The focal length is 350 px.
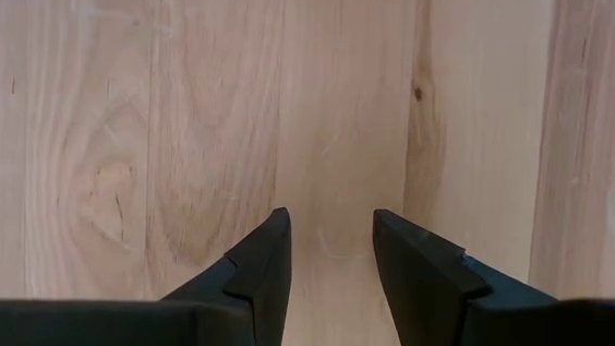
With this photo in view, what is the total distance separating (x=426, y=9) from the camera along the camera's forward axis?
0.120 m

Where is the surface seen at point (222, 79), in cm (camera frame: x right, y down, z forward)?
(-3.0, -3.3, 12.3)

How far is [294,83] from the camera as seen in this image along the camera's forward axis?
0.123 m

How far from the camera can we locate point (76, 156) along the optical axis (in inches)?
4.97

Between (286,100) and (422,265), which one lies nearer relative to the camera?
(422,265)

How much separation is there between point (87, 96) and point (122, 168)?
0.029m

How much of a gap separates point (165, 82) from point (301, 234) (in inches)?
2.86

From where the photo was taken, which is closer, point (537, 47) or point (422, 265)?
point (422, 265)

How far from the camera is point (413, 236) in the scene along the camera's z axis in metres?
0.084

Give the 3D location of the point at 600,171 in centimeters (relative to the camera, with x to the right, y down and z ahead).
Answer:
(10.1, 0.0, 12.3)

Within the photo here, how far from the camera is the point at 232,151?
0.410ft

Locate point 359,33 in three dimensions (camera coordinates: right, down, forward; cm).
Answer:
(1.8, -4.8, 12.1)

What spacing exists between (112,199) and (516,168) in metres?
0.144

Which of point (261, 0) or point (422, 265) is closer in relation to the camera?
point (422, 265)

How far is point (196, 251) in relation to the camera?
128 millimetres

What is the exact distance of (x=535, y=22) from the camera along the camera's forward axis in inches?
4.70

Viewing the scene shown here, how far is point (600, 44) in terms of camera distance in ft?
0.393

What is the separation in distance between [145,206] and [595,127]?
0.160 meters

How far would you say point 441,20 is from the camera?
12.0 centimetres

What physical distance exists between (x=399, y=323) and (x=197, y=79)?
100mm
